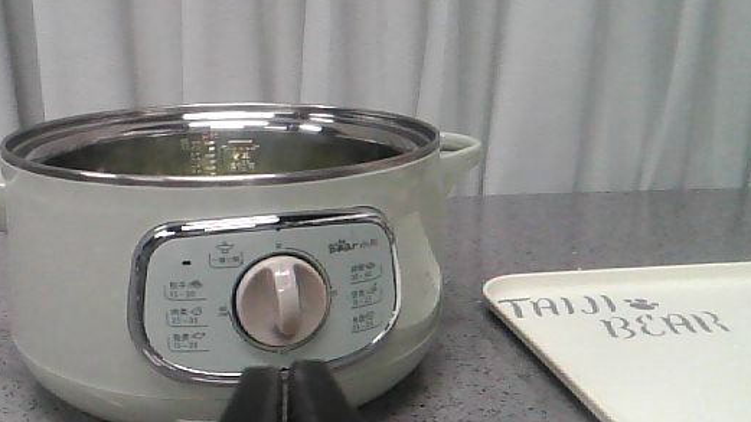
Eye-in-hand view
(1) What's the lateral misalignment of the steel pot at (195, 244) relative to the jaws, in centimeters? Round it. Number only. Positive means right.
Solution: -3
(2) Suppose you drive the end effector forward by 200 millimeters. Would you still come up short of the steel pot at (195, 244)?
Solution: no
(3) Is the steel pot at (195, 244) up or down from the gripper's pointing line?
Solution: down
